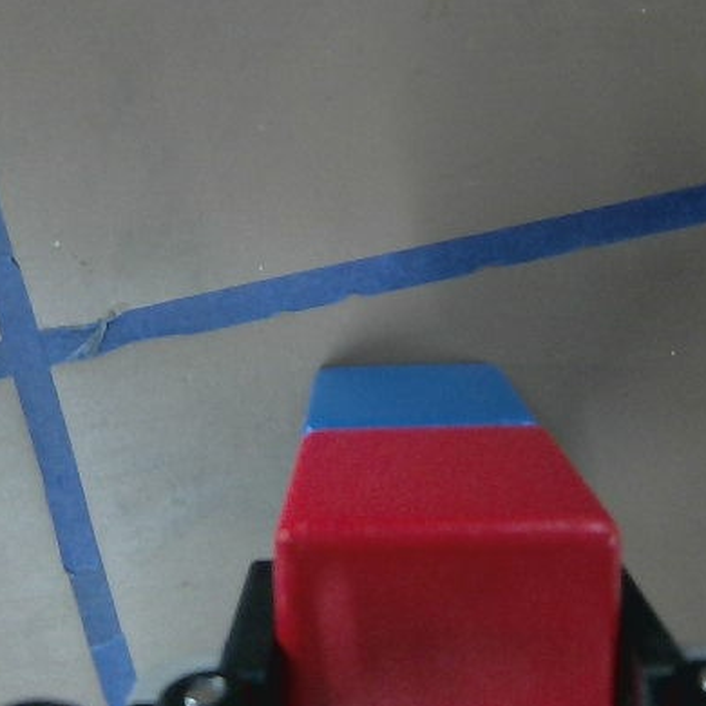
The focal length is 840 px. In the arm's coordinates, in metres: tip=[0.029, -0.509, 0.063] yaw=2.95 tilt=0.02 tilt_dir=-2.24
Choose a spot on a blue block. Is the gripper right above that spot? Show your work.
Blue block: pixel (417, 397)
Where the gripper would land: (433, 601)
Error right in the picture ≈ -0.001 m
Error up in the picture ≈ 0.032 m
Picture right, in the arm's axes = (cos(yaw), sin(yaw)) = (cos(2.95), sin(2.95)) = (-0.982, 0.190)
Picture up, in the arm's axes = (-sin(yaw), cos(yaw)) = (-0.190, -0.982)
Move = error right × picture right + error up × picture up = -0.001 × (-0.982, 0.190) + 0.032 × (-0.190, -0.982) = (-0.005, -0.032) m
Goal = tip + move = (0.029, -0.509) + (-0.005, -0.032) = (0.024, -0.541) m
Length of the move = √((-0.005)² + (-0.032)²) = 0.032 m
Lined up (within 0.02 m)? 0.032 ≥ 0.02, so no
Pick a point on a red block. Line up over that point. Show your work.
Red block: pixel (449, 591)
Where the gripper would land: (433, 601)
Error right in the picture ≈ 0.000 m
Error up in the picture ≈ 0.018 m
Picture right, in the arm's axes = (cos(yaw), sin(yaw)) = (cos(2.95), sin(2.95)) = (-0.982, 0.190)
Picture up, in the arm's axes = (-sin(yaw), cos(yaw)) = (-0.190, -0.982)
Move = error right × picture right + error up × picture up = 0.000 × (-0.982, 0.190) + 0.018 × (-0.190, -0.982) = (-0.003, -0.018) m
Goal = tip + move = (0.029, -0.509) + (-0.003, -0.018) = (0.026, -0.527) m
Length of the move = √((-0.003)² + (-0.018)²) = 0.018 m
Lined up before moving (within 0.02 m)? 0.018 < 0.02, so yes
